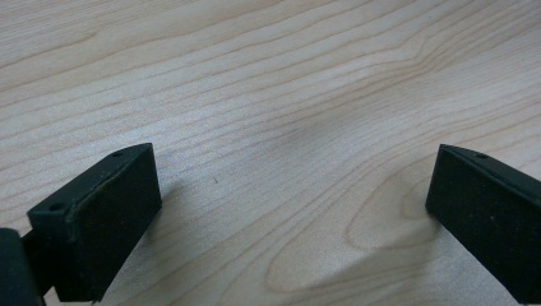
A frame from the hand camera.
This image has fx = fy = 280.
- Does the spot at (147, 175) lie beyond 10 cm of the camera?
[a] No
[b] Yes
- [a]
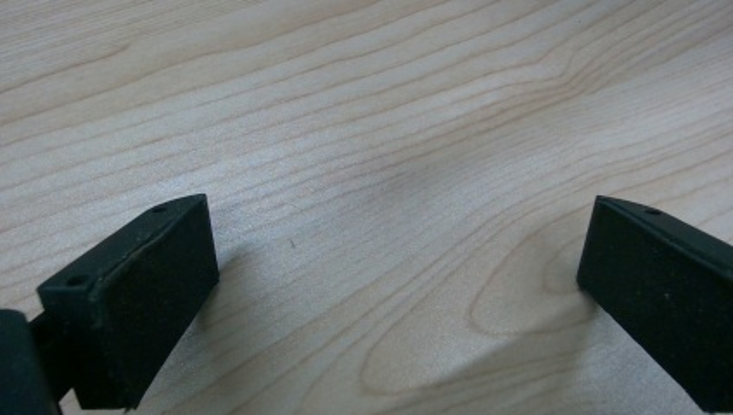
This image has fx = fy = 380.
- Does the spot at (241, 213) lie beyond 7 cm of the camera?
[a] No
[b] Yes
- [b]
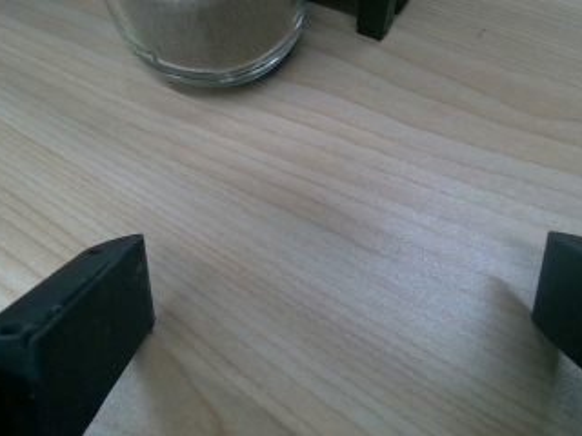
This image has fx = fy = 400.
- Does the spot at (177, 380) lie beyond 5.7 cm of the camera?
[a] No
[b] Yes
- [b]
